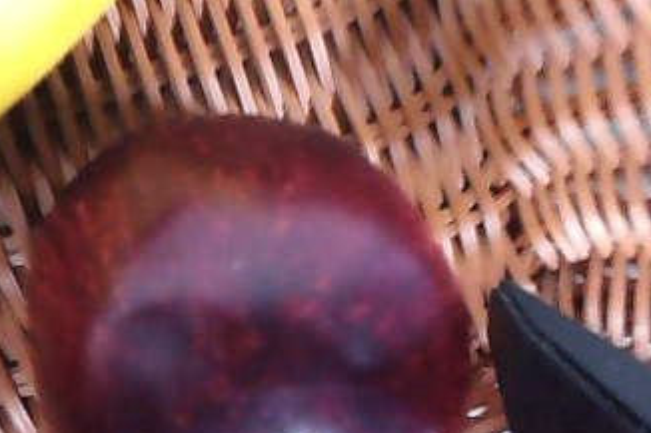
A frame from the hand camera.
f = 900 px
What lateral offset separates the woven wicker basket at [604, 14] from the gripper's fingertips? A rough figure will do.
It's 6 cm to the right.
How far must you still advance to be level with the woven wicker basket at [604, 14]? A rough figure will do.
Roughly 3 cm.
Looking at this frame, how far are the fingertips from the glossy round plum at [248, 340]? A rough figure will do.
2 cm in a straight line.
Up-down offset from the TCP line to the woven wicker basket at [604, 14], per the wrist camera? A rough figure will do.
Offset is 3 cm up.
